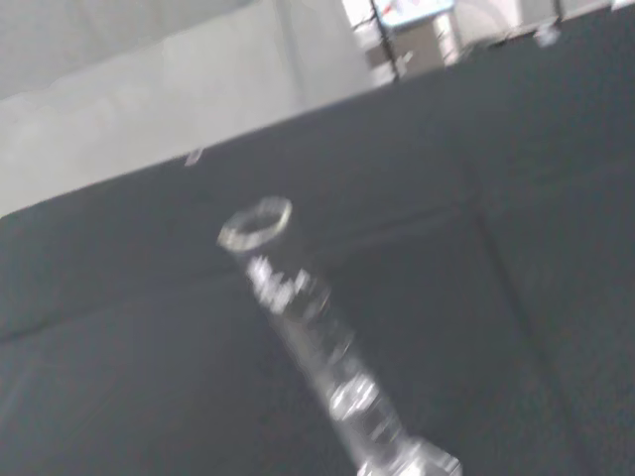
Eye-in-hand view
Q: Now find how far the spot at (219, 165) is from the graduated cylinder near (313, 336).
A: 59 centimetres
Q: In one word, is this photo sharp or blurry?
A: Blurry
Q: Roughly how much farther back than the graduated cylinder near (313, 336) is the spot at (2, 246)?
A: 60 centimetres
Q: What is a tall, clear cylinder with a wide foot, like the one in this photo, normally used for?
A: Holding or measuring liquids
Q: Tell me the distance between the camera and the spot at (219, 165).
A: 81 centimetres
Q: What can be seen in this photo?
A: Clear cylinder, dark creased cloth, pale grey surface, background clutter
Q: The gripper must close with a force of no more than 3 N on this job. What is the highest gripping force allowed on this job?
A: The highest gripping force allowed is 3 N.
